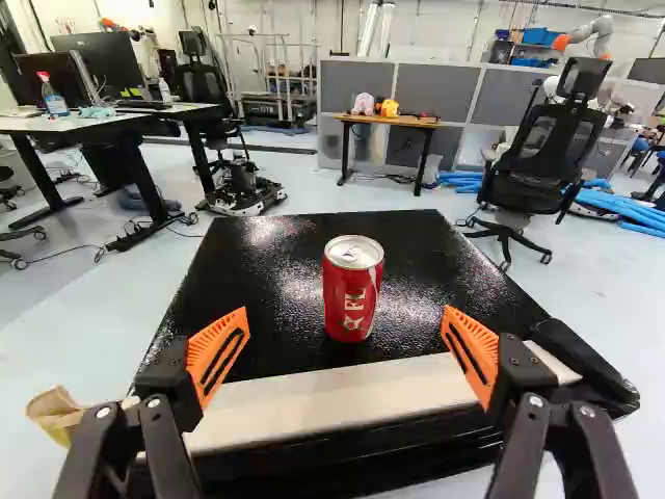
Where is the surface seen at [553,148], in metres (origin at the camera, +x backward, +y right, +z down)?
(-1.372, 1.182, -0.627)

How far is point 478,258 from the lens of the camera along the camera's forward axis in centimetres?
41.1

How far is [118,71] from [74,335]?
1.650 m

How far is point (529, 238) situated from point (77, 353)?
300.6 centimetres

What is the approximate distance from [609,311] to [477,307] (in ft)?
5.964

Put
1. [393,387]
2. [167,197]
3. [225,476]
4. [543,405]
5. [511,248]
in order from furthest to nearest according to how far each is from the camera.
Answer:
[167,197] > [511,248] > [393,387] > [225,476] > [543,405]

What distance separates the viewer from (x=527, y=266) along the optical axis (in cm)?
177.6

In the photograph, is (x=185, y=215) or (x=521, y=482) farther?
(x=185, y=215)

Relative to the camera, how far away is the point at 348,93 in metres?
2.771

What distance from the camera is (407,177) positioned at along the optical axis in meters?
3.103

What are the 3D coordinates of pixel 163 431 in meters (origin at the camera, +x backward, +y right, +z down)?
(-0.094, -0.069, 0.066)

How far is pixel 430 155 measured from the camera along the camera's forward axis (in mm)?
2818

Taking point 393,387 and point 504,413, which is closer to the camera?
point 504,413

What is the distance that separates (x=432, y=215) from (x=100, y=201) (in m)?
3.102

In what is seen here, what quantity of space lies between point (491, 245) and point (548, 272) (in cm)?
40.9

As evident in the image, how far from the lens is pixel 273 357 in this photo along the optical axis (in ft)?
0.848

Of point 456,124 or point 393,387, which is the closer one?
point 393,387

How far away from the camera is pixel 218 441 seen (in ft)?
0.640

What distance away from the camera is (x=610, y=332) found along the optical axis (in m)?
1.318

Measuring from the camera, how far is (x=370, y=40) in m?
2.971

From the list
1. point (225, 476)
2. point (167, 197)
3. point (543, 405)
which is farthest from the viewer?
point (167, 197)

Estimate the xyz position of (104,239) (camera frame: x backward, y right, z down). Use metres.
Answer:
(-1.791, -1.746, -0.148)

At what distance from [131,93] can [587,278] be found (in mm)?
3389
